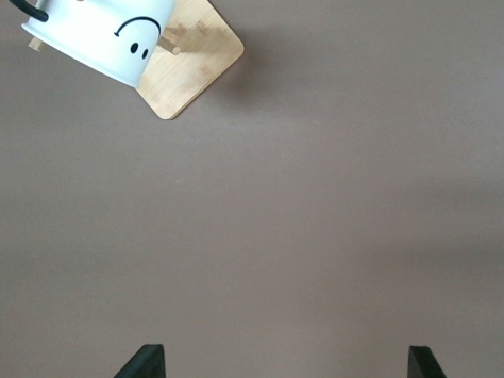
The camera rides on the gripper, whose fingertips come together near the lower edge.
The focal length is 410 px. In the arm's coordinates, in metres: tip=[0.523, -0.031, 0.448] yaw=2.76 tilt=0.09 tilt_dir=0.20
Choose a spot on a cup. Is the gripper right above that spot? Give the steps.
Cup: pixel (110, 31)
Going straight down, the gripper lands at: (328, 212)
Error right in the image ≈ -0.156 m
Error up in the image ≈ 0.183 m
Image right, in the arm's axes = (cos(yaw), sin(yaw)) = (cos(2.76), sin(2.76)) = (-0.928, 0.372)
Image up, in the arm's axes = (-sin(yaw), cos(yaw)) = (-0.372, -0.928)
Move = error right × image right + error up × image up = -0.156 × (-0.928, 0.372) + 0.183 × (-0.372, -0.928) = (0.077, -0.228) m
Goal = tip + move = (0.523, -0.031) + (0.077, -0.228) = (0.600, -0.259) m
Length of the move = √(0.077² + (-0.228)²) = 0.241 m
Lined up (within 0.02 m)? 0.241 ≥ 0.02, so no
